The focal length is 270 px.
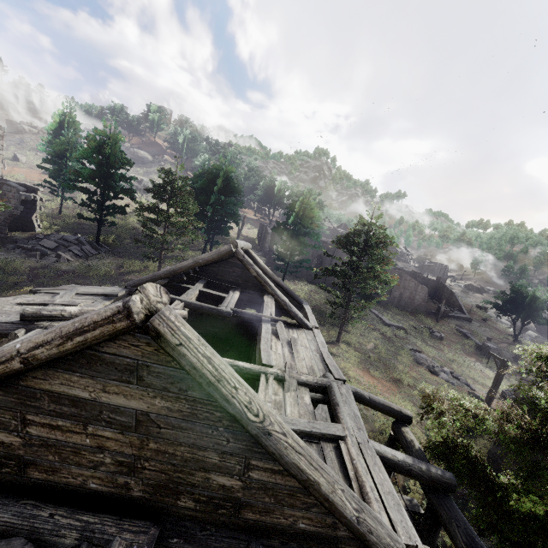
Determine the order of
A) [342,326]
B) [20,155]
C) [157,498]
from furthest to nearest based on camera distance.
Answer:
[20,155]
[342,326]
[157,498]

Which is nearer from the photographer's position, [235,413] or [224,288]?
[235,413]

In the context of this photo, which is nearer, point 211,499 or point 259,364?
point 211,499

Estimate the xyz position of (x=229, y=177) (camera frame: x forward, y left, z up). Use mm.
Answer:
(30562, 5014, 10745)

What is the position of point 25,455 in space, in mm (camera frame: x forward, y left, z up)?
(3689, 3349, -2438)

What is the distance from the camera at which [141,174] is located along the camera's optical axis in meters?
72.2

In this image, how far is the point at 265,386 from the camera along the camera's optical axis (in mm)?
7699

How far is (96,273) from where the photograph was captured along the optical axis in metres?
21.6

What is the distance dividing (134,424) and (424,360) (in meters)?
28.2

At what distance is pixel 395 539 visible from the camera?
418 cm

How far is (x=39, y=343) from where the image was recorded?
3268 mm

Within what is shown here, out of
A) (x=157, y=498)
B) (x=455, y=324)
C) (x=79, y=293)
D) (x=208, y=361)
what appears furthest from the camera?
(x=455, y=324)

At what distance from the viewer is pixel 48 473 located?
3.75 meters

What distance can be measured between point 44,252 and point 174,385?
25.4 meters

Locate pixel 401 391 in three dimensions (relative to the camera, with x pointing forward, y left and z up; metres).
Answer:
(18.94, -8.79, -8.14)

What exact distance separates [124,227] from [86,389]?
35092 millimetres

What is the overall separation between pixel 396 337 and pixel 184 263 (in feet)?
84.9

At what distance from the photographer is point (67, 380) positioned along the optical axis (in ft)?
11.4

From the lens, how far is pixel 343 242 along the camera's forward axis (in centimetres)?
2114

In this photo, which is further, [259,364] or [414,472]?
[259,364]

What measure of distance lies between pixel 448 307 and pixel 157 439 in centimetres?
5374

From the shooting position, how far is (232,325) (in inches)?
714

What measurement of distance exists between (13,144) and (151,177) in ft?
106
